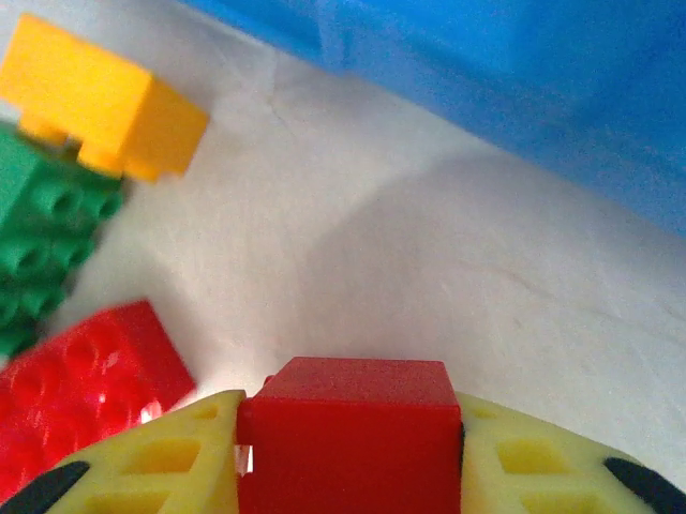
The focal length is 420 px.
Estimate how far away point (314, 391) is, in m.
0.078
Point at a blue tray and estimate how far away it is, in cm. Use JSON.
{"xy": [572, 85], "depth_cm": 5.4}
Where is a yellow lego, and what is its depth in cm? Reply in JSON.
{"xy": [75, 90], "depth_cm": 8.8}
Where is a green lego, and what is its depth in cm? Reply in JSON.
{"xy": [56, 202], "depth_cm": 9.8}
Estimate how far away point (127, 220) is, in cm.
12.0
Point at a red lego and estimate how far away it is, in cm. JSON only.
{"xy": [348, 436], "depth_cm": 7.2}
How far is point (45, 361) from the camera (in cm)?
10.4
